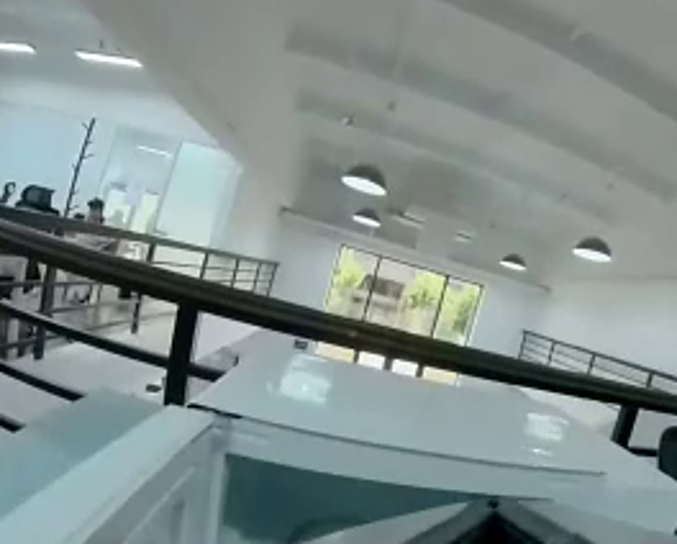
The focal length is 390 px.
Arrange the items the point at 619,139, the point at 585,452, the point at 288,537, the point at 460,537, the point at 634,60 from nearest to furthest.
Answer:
the point at 460,537, the point at 585,452, the point at 288,537, the point at 634,60, the point at 619,139

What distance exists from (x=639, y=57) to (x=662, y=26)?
493 millimetres

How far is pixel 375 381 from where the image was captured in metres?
0.45

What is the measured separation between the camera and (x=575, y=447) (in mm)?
322

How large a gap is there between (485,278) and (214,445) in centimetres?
652.7

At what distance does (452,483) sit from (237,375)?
214 mm

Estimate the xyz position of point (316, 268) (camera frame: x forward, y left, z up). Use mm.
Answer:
(6753, 361, 64)

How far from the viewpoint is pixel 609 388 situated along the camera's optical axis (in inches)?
37.31

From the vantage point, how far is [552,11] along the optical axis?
2.84m

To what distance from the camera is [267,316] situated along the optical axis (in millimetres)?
1000

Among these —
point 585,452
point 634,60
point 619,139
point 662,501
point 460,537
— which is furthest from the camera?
point 619,139

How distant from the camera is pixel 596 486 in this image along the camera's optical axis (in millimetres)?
257

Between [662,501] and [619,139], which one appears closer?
[662,501]

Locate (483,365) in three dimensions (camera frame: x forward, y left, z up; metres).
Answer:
(0.980, -0.380, -0.254)

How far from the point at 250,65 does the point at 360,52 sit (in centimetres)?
131.3

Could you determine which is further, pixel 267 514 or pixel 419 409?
pixel 267 514

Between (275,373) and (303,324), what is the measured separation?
0.59m

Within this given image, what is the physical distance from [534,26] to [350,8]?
1934mm

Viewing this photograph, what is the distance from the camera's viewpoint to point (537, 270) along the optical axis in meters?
6.12

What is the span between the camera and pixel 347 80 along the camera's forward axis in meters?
5.13

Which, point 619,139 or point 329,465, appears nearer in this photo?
point 329,465

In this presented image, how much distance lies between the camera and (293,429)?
0.921ft

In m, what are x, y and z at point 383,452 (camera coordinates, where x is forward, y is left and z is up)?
(0.276, -0.027, -0.135)
